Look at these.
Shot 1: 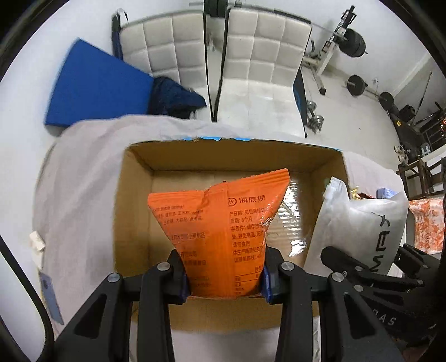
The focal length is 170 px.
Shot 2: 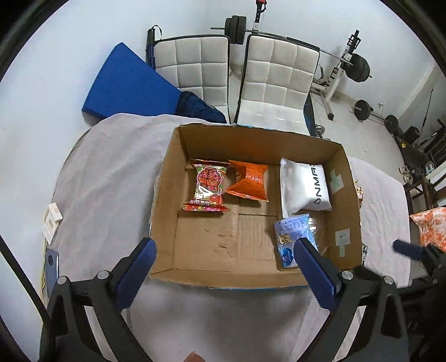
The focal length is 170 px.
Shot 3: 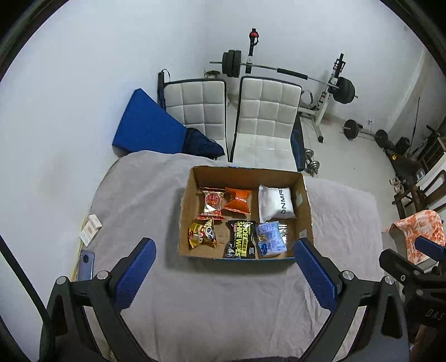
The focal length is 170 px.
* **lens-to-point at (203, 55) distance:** 133.2 centimetres
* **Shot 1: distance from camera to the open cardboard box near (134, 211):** 21.6 centimetres
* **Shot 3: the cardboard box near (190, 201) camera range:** 46.6 centimetres
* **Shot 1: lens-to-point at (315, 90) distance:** 135.9 centimetres
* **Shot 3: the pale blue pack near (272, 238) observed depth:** 43.2 centimetres
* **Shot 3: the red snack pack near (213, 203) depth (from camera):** 50.0 centimetres
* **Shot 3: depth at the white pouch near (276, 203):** 46.8 centimetres
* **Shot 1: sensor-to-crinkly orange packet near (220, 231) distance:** 7.5 centimetres
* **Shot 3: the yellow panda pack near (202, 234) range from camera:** 43.1 centimetres
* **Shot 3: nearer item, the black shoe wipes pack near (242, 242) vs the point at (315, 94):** The black shoe wipes pack near (242, 242)
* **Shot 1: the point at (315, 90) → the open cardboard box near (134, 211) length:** 187.3 centimetres
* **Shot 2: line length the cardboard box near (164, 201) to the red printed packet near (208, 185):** 9.0 centimetres
